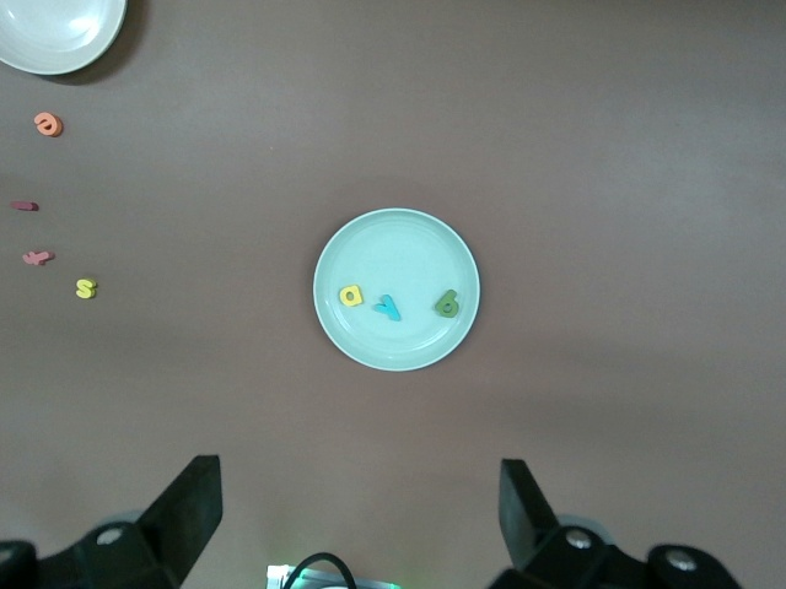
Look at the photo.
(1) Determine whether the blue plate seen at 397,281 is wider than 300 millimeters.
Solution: no
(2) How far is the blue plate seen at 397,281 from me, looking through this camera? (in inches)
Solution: It's roughly 23.0 inches from the lens.
